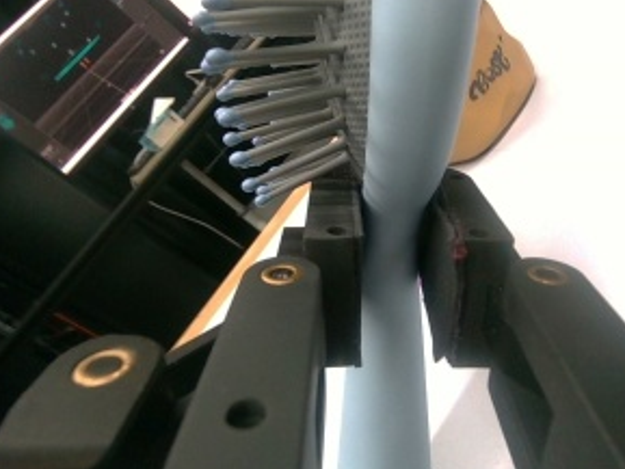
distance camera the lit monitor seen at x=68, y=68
About 1445 millimetres.
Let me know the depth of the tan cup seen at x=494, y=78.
About 241 millimetres.
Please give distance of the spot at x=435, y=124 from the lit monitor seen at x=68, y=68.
About 1612 millimetres.
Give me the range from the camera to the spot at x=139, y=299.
About 1740 millimetres.
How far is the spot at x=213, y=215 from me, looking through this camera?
About 1685 millimetres.
